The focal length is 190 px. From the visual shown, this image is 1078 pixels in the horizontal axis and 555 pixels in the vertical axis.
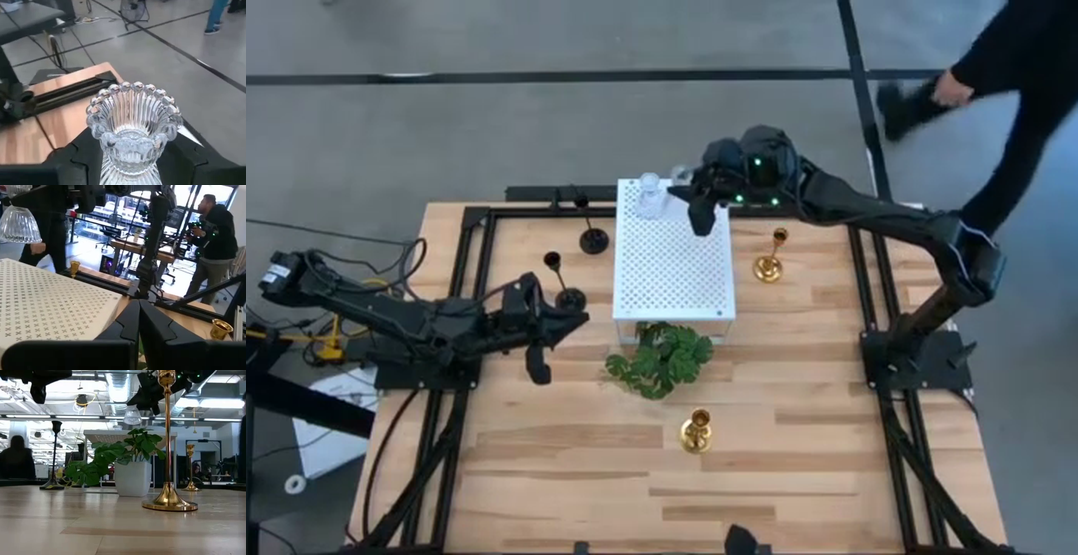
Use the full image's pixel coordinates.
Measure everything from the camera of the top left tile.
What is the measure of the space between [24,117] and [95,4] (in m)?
4.506

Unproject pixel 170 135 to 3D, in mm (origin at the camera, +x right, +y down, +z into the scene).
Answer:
(20, 18, 80)

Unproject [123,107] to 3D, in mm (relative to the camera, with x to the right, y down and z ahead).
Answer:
(0, 8, 96)

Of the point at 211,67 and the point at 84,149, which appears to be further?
the point at 211,67

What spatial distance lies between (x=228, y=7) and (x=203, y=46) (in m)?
1.438

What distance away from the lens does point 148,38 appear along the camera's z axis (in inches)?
112.82

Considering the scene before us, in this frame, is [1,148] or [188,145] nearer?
[188,145]

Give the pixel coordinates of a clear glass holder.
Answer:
(133, 129)

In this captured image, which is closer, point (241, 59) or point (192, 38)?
point (241, 59)

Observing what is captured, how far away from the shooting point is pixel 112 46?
9.151 feet

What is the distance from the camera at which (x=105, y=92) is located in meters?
0.091

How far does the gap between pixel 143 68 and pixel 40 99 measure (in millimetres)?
1774

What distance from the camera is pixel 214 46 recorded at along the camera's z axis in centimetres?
253.0

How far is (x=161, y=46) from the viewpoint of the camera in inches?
103.96

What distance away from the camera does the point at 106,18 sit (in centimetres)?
370.1

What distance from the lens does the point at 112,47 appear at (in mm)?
2737

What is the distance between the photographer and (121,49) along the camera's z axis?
2.670 metres

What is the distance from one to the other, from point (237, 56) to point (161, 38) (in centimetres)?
101.9
